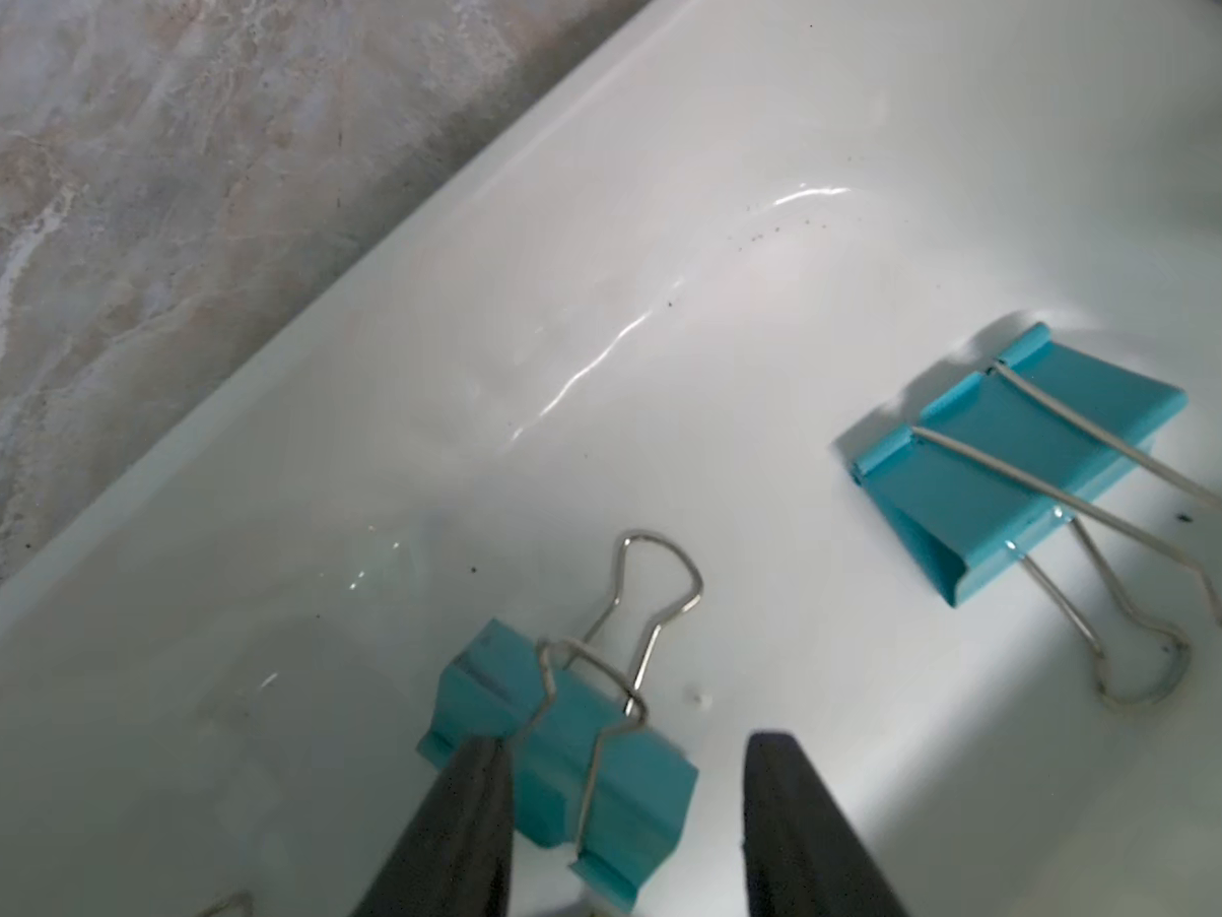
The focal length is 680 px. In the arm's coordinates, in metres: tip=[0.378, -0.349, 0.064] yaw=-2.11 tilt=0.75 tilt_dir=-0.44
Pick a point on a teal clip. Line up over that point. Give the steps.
Teal clip: at (559, 763)
Going straight down, the gripper lands at: (645, 710)
Error right in the picture: about -0.016 m
Error up in the picture: about -0.007 m
Picture right, in the arm's axes = (cos(yaw), sin(yaw)) = (cos(-2.11), sin(-2.11)) = (-0.513, -0.858)
Picture up, in the arm's axes = (-sin(yaw), cos(yaw)) = (0.858, -0.513)
Move = error right * picture right + error up * picture up = -0.016 * (-0.513, -0.858) + (-0.007) * (0.858, -0.513) = (0.002, 0.017) m
New position = tip + move = (0.378, -0.349) + (0.002, 0.017) = (0.380, -0.332) m
Distance to move = sqrt(0.002^2 + 0.017^2) = 0.017 m
Lined up already (within 0.02 m)? 0.017 < 0.02, so yes
